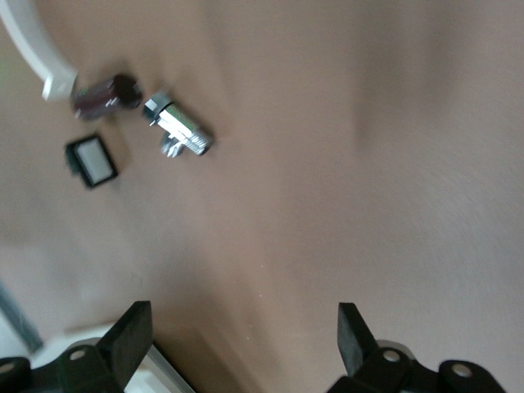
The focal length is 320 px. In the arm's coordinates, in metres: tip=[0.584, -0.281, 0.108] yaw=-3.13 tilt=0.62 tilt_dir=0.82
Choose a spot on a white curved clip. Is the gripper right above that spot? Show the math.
White curved clip: pixel (19, 14)
Where the gripper would land: (310, 217)
Gap right in the picture ≈ -0.258 m
Gap up in the picture ≈ 0.143 m
Picture right, in the arm's axes = (cos(yaw), sin(yaw)) = (cos(-3.13), sin(-3.13)) = (-1.000, -0.012)
Picture up, in the arm's axes = (-sin(yaw), cos(yaw)) = (0.012, -1.000)
Move = gap right × picture right + gap up × picture up = -0.258 × (-1.000, -0.012) + 0.143 × (0.012, -1.000) = (0.260, -0.140) m
Target = tip + move = (0.584, -0.281) + (0.260, -0.140) = (0.844, -0.421) m
Distance to move = √(0.260² + (-0.140)²) = 0.295 m
Lined up (within 0.02 m)? 0.295 ≥ 0.02, so no
